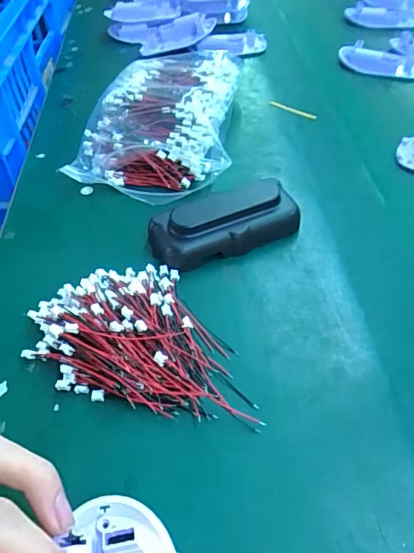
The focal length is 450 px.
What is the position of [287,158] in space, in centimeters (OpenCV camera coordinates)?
(7.0, -10.2, 38.8)

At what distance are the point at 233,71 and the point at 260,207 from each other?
0.619ft

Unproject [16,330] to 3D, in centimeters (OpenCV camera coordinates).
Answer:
(-12.0, 3.4, 28.3)

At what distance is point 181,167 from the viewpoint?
368mm

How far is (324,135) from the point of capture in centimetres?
41.3

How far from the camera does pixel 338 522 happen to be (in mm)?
210

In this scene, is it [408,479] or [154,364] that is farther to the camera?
[154,364]

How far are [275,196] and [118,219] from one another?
0.124m

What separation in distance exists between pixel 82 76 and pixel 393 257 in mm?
402

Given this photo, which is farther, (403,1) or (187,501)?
(403,1)

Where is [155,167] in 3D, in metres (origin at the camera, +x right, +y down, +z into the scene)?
(-0.042, -0.090, 0.370)

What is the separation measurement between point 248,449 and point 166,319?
0.294ft

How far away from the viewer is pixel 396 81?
0.496m

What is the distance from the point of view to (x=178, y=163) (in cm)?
36.9

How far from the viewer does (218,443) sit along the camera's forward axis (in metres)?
0.236

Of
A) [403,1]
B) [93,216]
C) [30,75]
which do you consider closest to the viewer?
[93,216]

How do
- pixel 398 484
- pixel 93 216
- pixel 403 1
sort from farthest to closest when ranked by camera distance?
1. pixel 403 1
2. pixel 93 216
3. pixel 398 484

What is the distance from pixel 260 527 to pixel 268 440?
0.041 meters

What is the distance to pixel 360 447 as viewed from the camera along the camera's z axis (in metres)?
0.231

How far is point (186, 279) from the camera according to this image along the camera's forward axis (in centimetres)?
30.9

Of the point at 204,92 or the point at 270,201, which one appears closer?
the point at 270,201

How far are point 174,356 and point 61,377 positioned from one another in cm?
6.5

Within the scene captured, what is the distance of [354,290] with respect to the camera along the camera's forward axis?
298 mm
